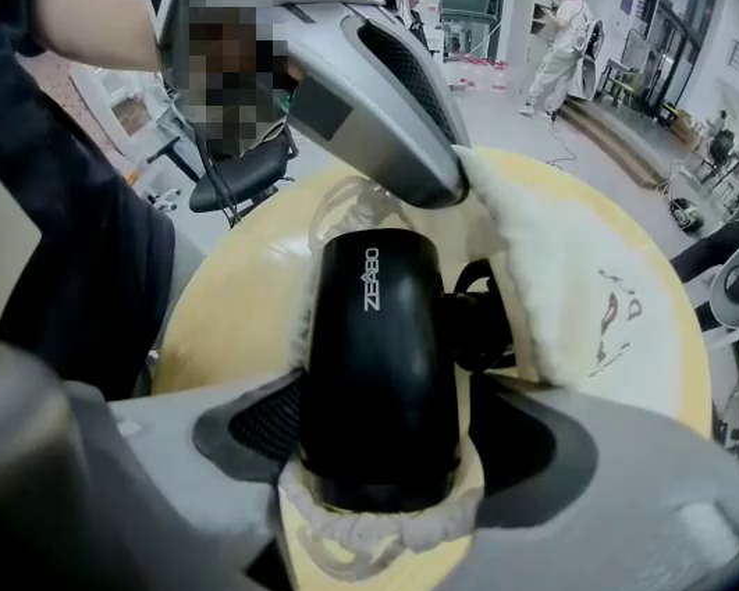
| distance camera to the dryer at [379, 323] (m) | 0.097 |
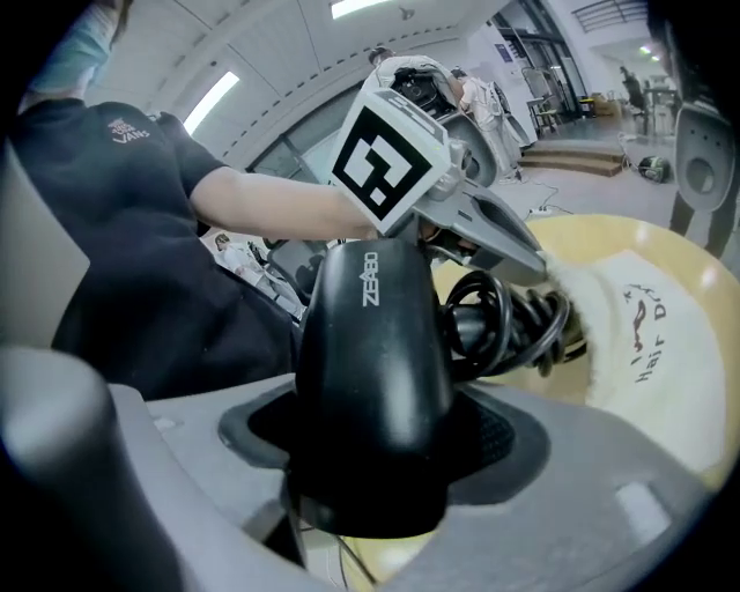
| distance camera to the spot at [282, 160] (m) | 2.643 |
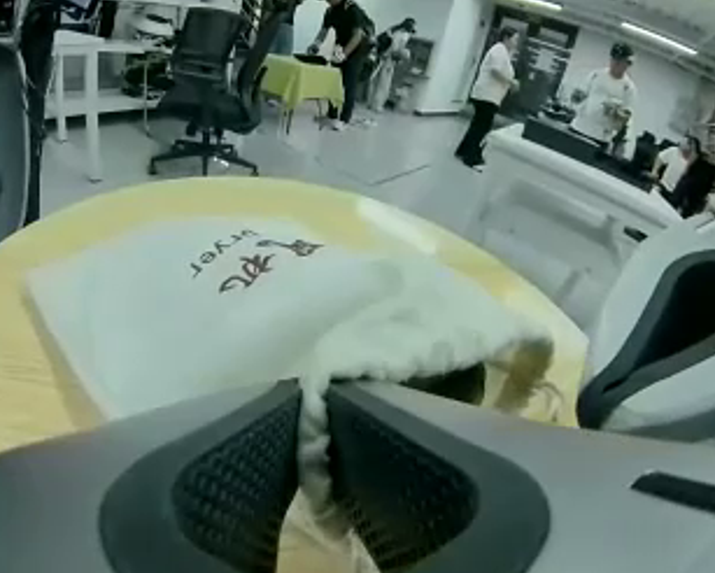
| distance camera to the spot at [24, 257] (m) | 0.222 |
